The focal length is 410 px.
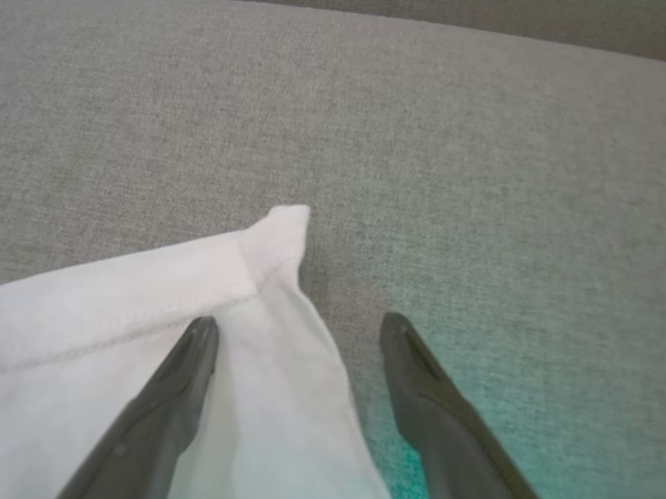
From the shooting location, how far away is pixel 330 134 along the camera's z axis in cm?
13.3

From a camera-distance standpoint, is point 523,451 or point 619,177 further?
point 619,177

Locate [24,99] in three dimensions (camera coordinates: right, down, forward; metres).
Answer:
(-0.103, -0.050, 0.130)

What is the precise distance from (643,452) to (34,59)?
220 millimetres

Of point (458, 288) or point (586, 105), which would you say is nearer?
point (458, 288)

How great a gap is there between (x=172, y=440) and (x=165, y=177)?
0.255 ft

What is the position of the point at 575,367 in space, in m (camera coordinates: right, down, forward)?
(0.061, 0.030, 0.105)

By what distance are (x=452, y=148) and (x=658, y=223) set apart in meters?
0.063

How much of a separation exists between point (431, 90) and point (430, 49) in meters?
0.022

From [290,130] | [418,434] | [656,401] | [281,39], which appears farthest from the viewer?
[281,39]

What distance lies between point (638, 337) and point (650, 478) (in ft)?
0.113

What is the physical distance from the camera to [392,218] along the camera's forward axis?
119mm

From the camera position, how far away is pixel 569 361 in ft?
0.346

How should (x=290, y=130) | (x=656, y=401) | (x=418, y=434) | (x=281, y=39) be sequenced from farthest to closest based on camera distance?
(x=281, y=39)
(x=290, y=130)
(x=656, y=401)
(x=418, y=434)

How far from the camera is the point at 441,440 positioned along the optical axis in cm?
7.1

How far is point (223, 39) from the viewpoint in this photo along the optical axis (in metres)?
0.153

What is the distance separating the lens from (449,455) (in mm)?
69

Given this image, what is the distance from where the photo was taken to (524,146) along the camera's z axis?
0.136m

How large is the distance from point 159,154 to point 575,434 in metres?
0.136

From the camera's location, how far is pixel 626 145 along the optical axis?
140 millimetres

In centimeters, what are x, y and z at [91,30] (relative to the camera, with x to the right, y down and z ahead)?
(-9.0, -8.2, 15.2)

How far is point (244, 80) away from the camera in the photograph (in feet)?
0.467

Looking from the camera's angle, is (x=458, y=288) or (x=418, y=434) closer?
(x=418, y=434)
